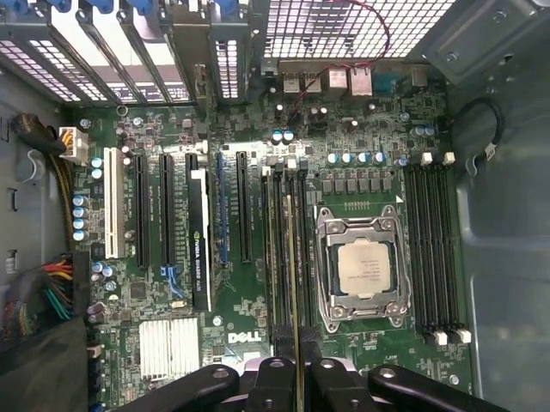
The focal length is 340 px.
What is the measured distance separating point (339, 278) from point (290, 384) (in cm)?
18.3

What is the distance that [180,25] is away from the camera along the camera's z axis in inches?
6.96

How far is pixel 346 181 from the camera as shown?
0.938ft

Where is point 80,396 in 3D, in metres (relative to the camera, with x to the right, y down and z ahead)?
(-0.130, 0.125, 0.227)

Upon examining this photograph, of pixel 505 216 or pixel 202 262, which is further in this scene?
pixel 505 216

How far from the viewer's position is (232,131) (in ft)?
0.94

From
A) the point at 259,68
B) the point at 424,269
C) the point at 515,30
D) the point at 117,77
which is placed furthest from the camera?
the point at 424,269

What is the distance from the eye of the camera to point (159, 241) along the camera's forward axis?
274mm

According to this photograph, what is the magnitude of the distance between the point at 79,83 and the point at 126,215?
102 millimetres

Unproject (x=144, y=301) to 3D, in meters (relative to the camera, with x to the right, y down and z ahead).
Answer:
(-0.102, 0.072, 0.269)

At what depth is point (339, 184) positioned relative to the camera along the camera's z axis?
0.28 m

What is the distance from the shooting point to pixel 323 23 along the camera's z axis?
21.6 cm

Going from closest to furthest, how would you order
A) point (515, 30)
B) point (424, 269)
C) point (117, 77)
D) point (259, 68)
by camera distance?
1. point (515, 30)
2. point (117, 77)
3. point (259, 68)
4. point (424, 269)

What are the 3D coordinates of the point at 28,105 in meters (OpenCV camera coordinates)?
(-0.166, -0.072, 0.228)

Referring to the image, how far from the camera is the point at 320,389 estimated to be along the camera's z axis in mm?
98

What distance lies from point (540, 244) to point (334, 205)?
14.3 cm

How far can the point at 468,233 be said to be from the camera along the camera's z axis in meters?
0.29

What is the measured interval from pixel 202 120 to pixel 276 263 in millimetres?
134

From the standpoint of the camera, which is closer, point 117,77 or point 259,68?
point 117,77

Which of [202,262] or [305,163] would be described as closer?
[202,262]

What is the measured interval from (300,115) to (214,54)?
10.3 cm

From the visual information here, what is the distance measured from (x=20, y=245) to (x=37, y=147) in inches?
2.53

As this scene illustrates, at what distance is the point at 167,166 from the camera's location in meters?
0.27
